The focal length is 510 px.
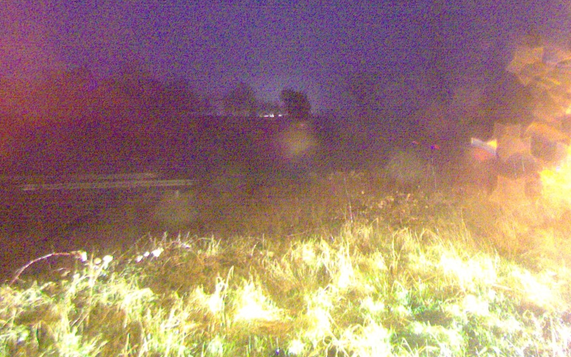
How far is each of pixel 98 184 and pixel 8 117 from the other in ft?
194

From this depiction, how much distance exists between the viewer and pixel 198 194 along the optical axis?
2490 cm

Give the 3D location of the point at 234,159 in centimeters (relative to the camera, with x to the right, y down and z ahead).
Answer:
(-563, -217, 5866)

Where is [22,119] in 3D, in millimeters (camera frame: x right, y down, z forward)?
(-38420, -8665, 79188)

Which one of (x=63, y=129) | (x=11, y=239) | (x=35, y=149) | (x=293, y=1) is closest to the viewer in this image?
(x=293, y=1)

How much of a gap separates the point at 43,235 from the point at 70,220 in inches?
159

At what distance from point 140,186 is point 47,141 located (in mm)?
55517

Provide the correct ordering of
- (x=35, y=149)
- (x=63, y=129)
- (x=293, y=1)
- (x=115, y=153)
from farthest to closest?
(x=63, y=129) > (x=35, y=149) > (x=115, y=153) > (x=293, y=1)

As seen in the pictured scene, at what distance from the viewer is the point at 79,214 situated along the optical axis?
92.3 feet

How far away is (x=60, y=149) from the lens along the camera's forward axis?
76.6 meters

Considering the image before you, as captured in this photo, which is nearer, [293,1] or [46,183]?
[293,1]

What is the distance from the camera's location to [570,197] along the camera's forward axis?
8835mm

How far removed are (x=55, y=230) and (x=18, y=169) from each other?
18.9m

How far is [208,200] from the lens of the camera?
2098cm

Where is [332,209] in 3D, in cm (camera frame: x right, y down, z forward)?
(106, 64, 1137)

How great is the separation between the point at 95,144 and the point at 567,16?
8422cm

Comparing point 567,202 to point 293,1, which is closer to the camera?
point 293,1

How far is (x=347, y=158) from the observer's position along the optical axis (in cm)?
5911

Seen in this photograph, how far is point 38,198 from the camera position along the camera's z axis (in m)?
28.5

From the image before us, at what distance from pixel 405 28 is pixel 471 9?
366 mm

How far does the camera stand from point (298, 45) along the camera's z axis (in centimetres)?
212

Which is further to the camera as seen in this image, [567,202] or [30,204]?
[30,204]

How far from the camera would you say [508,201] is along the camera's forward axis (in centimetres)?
869
